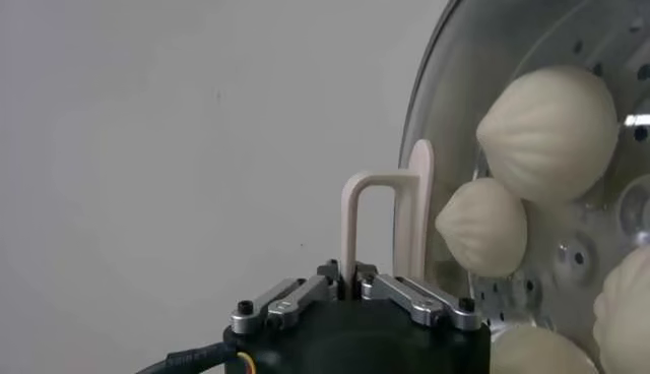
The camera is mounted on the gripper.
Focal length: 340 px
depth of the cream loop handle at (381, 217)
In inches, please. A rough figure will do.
21
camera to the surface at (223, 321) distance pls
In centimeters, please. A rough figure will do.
56
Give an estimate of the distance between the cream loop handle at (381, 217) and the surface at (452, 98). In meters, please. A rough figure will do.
0.29
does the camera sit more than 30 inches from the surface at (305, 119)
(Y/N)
N
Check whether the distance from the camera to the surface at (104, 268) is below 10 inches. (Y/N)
N
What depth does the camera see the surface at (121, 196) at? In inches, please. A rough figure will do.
21
